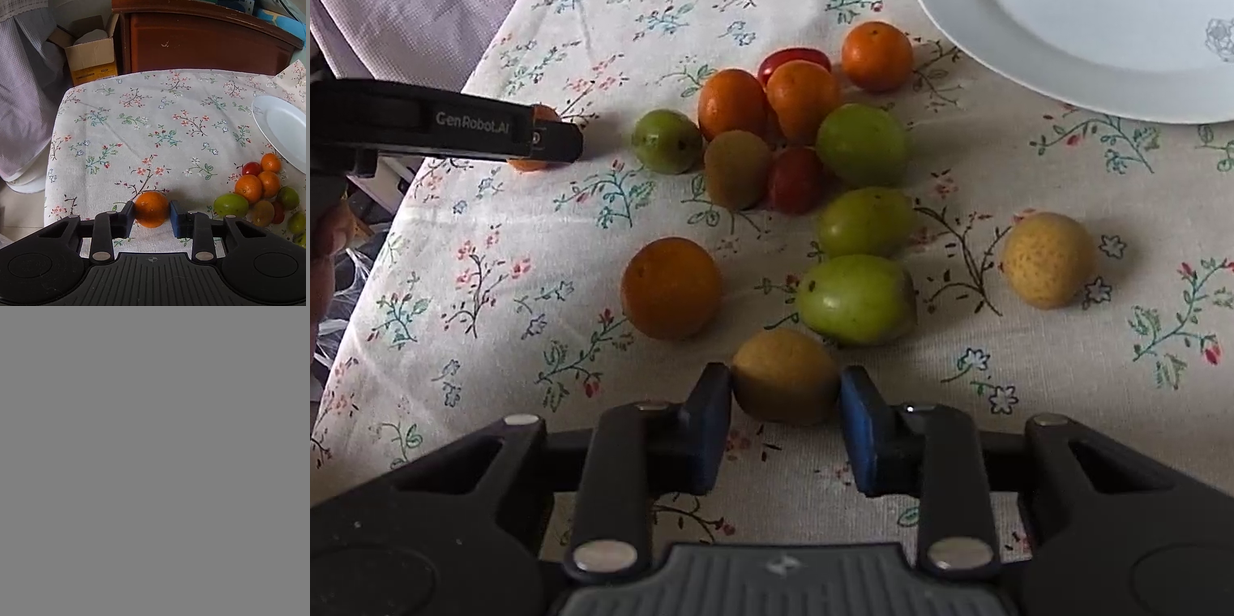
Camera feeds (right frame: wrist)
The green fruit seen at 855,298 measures 4 cm across.
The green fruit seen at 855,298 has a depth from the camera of 17 cm.
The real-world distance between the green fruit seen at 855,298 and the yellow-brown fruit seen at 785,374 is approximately 4 cm.
